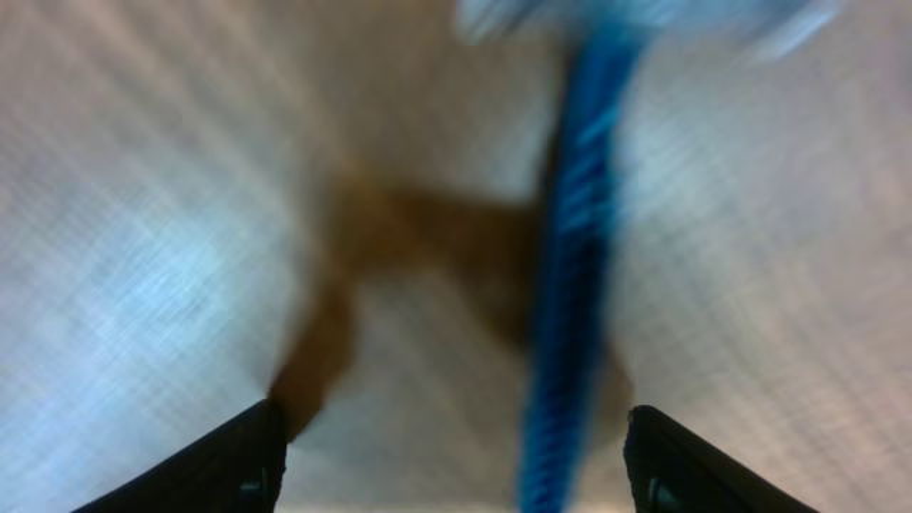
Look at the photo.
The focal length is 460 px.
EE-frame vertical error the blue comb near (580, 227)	up by 4.0 cm
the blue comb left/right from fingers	right by 2.3 cm
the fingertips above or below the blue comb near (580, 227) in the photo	below
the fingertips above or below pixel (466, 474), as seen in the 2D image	above
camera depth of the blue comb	8.5 cm
